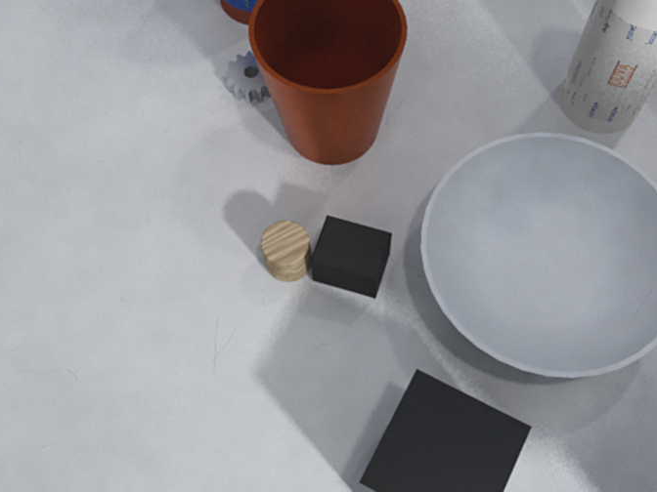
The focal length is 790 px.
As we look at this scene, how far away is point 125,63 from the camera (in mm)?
545

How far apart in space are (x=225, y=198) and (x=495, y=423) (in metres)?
0.222

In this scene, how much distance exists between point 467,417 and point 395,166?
18.7 centimetres

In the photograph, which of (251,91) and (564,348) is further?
(251,91)

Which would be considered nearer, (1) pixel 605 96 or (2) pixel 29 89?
(1) pixel 605 96

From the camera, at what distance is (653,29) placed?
418mm

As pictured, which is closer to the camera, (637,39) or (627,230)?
(637,39)

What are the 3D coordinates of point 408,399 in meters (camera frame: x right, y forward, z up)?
(0.039, 0.382, -0.075)

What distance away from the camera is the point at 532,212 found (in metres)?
0.484

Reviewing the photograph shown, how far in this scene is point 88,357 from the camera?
46.0 cm

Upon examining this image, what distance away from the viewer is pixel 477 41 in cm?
54.5

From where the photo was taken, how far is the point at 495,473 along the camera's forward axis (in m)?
0.366

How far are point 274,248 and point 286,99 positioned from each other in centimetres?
8.5

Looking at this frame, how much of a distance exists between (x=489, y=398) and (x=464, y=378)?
1.8 cm

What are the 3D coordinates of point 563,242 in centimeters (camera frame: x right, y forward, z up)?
(14.3, 47.6, 0.2)

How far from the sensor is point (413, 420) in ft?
1.239

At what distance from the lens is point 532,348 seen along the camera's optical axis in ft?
1.445
